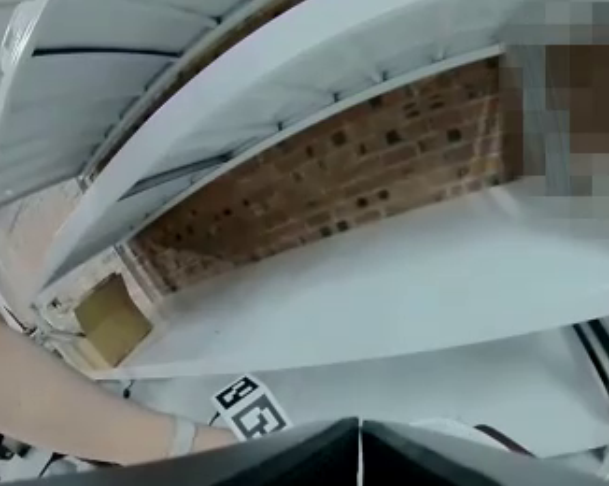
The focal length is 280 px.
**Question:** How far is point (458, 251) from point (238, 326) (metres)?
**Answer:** They're about 0.532 m apart.

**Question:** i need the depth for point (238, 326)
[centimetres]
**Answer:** I'd estimate 67.6 cm.

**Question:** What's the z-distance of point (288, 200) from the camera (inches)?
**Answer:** Somewhere near 43.3 in.

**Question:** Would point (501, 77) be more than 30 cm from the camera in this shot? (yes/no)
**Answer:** yes

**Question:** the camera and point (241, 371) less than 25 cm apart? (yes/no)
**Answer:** no

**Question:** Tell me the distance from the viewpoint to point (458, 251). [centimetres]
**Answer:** Depth: 50.2 cm.

